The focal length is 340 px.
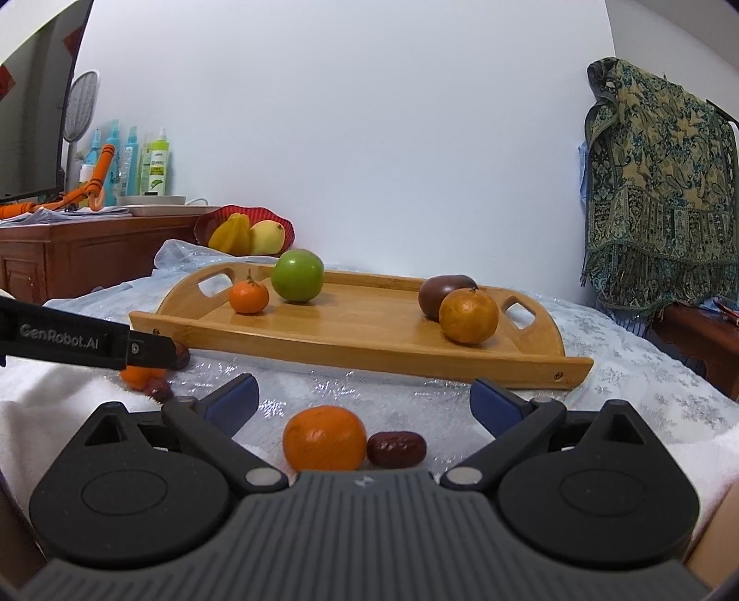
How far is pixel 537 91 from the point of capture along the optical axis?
2.219ft

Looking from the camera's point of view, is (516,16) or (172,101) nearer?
(516,16)

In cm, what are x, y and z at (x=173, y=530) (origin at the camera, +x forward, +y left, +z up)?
(3.8, 3.0, -3.6)

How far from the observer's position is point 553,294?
2.563 feet

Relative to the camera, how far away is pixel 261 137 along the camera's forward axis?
79.6 cm

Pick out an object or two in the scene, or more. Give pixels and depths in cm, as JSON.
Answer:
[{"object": "date", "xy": [397, 449], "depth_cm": 15.8}]

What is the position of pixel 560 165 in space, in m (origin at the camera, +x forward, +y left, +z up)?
(0.711, -0.479, 0.321)

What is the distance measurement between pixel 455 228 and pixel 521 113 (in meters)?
0.347

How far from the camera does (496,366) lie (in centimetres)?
23.1

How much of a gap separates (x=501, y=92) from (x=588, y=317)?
0.575 meters

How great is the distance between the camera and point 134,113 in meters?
0.817

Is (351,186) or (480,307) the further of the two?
(351,186)

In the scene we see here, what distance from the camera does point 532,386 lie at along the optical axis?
233mm

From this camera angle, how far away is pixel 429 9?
66.0 centimetres

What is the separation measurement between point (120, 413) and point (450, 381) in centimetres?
21.1

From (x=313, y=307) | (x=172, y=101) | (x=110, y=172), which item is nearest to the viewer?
(x=313, y=307)

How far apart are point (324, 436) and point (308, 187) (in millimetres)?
750

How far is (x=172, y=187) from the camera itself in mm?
855
